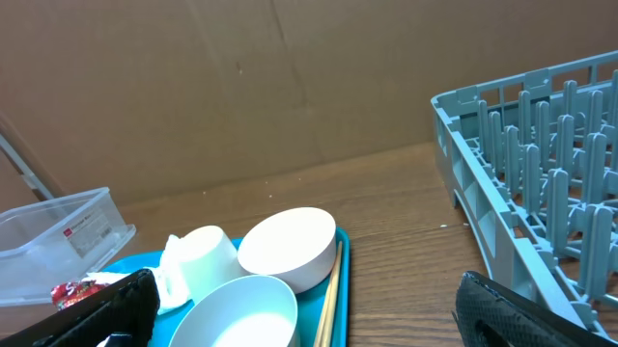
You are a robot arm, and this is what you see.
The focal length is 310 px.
In photo terms, if a rope tied to the white cup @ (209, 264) is pulled leftwards, does the white cup move toward the centre or away from the centre?
Answer:
away from the centre
For a person standing where the camera is and facing the same way, which hand, left or right, is farther from the white cup?
Answer:
right
